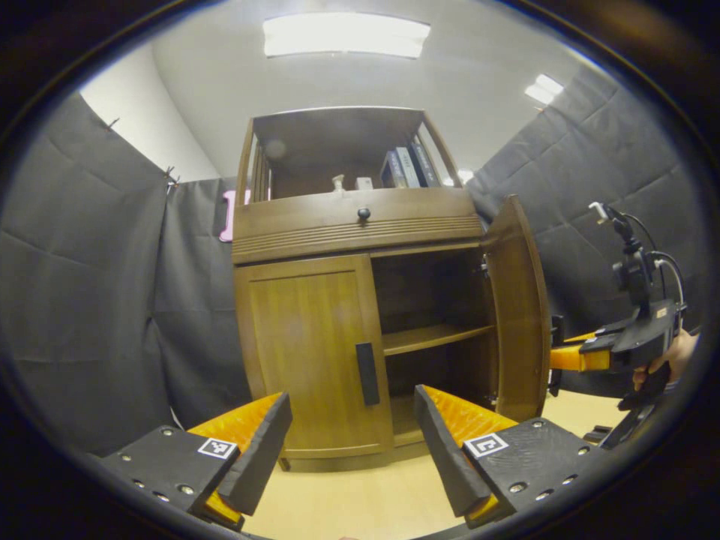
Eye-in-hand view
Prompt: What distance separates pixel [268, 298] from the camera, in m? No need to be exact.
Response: 0.46 m

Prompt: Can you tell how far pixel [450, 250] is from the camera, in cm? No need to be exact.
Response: 56 cm

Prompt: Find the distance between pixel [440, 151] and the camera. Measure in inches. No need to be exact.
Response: 26 in

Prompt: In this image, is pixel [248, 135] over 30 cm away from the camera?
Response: yes

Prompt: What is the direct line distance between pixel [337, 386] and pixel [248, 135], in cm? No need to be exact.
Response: 91 cm

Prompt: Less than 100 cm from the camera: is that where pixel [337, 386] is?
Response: yes

